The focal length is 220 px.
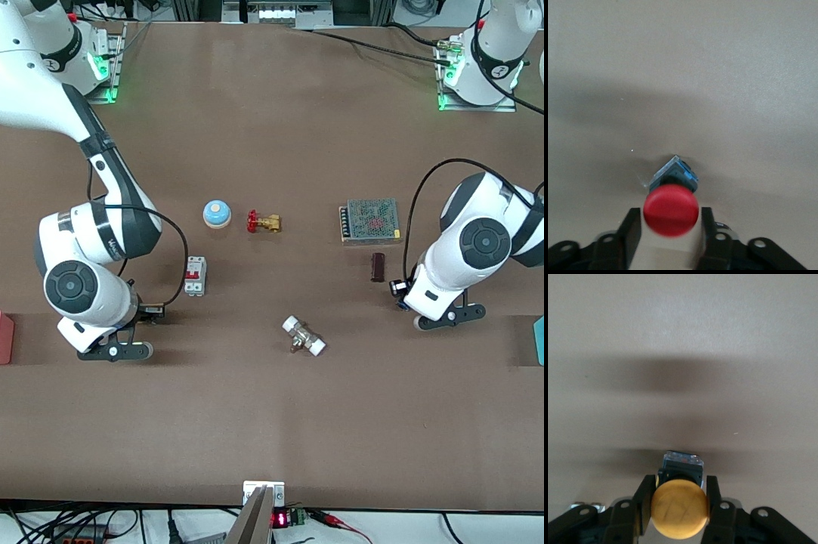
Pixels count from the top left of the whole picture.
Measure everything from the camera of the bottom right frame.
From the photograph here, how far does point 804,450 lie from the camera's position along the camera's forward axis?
0.207m

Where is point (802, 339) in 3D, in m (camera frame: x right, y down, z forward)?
(0.104, -0.061, 0.183)

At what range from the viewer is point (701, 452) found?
211 mm

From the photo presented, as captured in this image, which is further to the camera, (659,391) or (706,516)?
(659,391)

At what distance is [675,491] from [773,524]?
0.062 metres

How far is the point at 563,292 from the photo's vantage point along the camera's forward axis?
18.2 centimetres

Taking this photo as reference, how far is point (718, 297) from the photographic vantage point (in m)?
0.178

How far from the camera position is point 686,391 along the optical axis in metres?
0.197

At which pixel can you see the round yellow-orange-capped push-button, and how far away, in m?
[680, 508], 0.137 m

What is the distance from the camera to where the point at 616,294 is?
0.180 m

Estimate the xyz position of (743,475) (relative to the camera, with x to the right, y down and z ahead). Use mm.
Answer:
(61, 67, 216)

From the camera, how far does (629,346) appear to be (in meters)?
0.190

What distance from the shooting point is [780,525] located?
0.096 metres

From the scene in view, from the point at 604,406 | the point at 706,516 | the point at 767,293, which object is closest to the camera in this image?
the point at 706,516

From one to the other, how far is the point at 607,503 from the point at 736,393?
0.563 feet

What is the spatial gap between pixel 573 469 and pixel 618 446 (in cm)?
5.2

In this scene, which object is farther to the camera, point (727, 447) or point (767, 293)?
point (727, 447)

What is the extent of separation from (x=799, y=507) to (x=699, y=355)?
0.626ft
